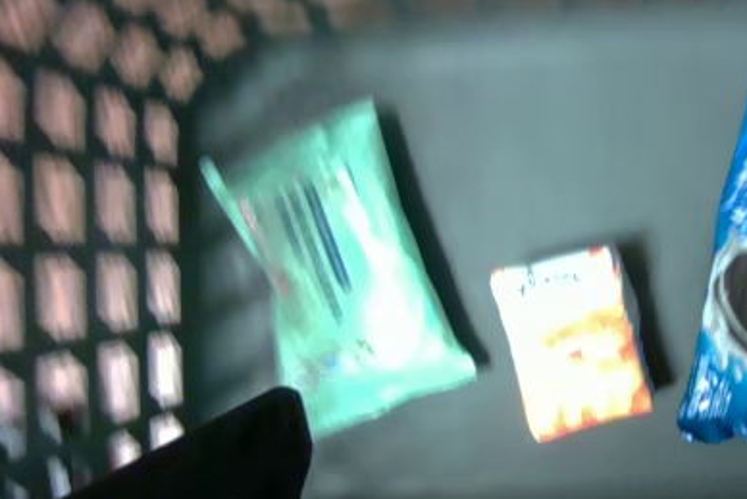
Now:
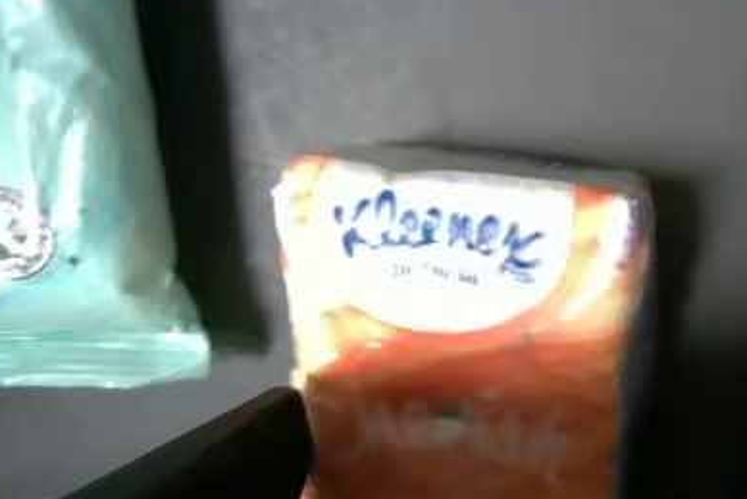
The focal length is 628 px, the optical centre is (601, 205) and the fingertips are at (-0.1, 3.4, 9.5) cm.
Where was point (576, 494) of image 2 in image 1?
[625, 357]
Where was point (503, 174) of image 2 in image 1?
[563, 258]
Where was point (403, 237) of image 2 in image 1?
[539, 283]
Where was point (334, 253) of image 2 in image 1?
[517, 303]
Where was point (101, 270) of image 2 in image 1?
[436, 341]
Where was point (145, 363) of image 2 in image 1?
[455, 376]
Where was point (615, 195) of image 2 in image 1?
[602, 248]
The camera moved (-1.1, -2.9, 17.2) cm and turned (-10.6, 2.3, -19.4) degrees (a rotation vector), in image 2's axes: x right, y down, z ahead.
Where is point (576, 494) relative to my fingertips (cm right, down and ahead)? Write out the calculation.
Same point in image 1: (625, 357)
Lens distortion: small
Without the rotation = (625, 357) rotated by (10.6, -2.3, 19.4) degrees = (569, 235)
Shift in y = 235 − 494 = -259 px
Pixels from centre = 235 − 205 = 30 px
Depth = (focal length × move down − pixels from centre × move ahead) ÷ shift = (628 × (-2.9) − 30 × 17.2) ÷ (-259) = (-1821.2 − 516) ÷ (-259) = -2337.2 ÷ (-259) = 9.0 cm
Right of the camera = (x − centre x) × depth ÷ focal length = (576 − 601) × 9.0 ÷ 628 = -0.4 cm
Down from the camera = (y − centre y) × depth ÷ focal length = (494 − 205) × 9.0 ÷ 628 = 4.1 cm
From the fingertips = (right, down, depth) − fingertips = (-0.4, 4.1, 9.0) − (-0.1, 3.4, 9.5) = (-0.3, 0.7, -0.5) cm
Between the fingers? yes
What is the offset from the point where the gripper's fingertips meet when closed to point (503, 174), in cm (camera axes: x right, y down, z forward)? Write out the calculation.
Same point in image 1: (563, 258)
Lens distortion: small
Without the rotation = (563, 258) rotated by (10.6, -2.3, 19.4) degrees = (542, 124)
Shift in y = 124 − 174 = -50 px
Pixels from centre = 124 − 205 = -81 px
Depth = (focal length × move down − pixels from centre × move ahead) ÷ shift = (628 × (-2.9) − (-81) × 17.2) ÷ (-50) = (-1821.2 − (-1393.2)) ÷ (-50) = -428 ÷ (-50) = 8.6 cm
Right of the camera = (x − centre x) × depth ÷ focal length = (503 − 601) × 8.6 ÷ 628 = -1.3 cm
Down from the camera = (y − centre y) × depth ÷ focal length = (174 − 205) × 8.6 ÷ 628 = -0.4 cm
From the fingertips = (right, down, depth) − fingertips = (-1.3, -0.4, 8.6) − (-0.1, 3.4, 9.5) = (-1.2, -3.8, -0.9) cm
Between the fingers? no
